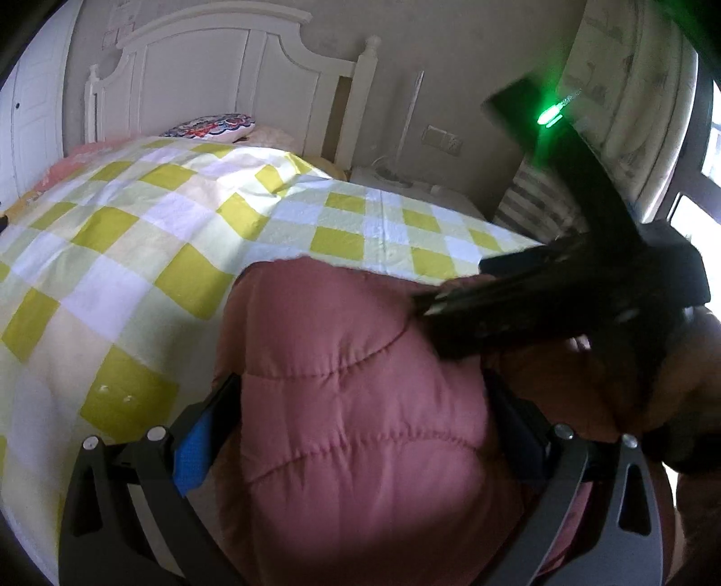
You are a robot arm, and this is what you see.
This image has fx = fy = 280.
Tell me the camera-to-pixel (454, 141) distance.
about 102.3 cm
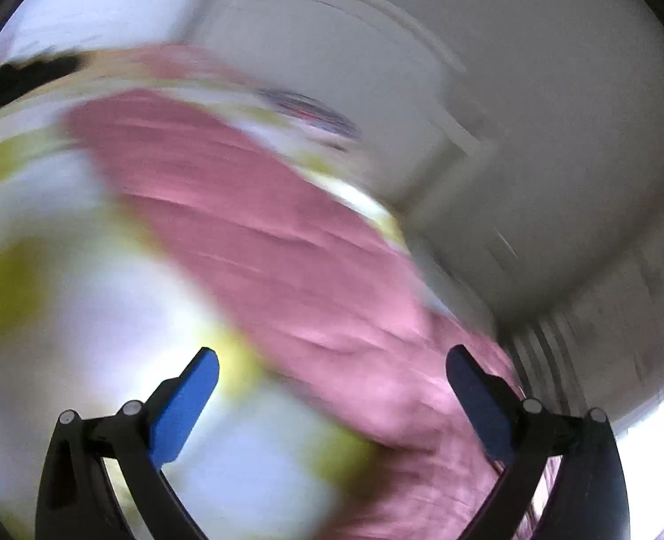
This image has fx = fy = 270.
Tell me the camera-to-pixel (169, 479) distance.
about 8.8 cm
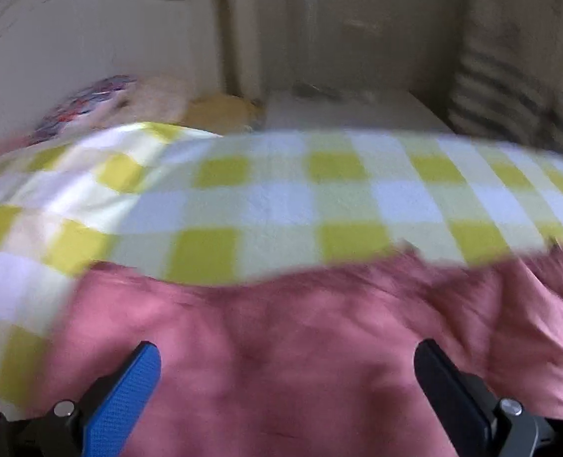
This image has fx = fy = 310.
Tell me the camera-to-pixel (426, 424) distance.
about 10.1 cm
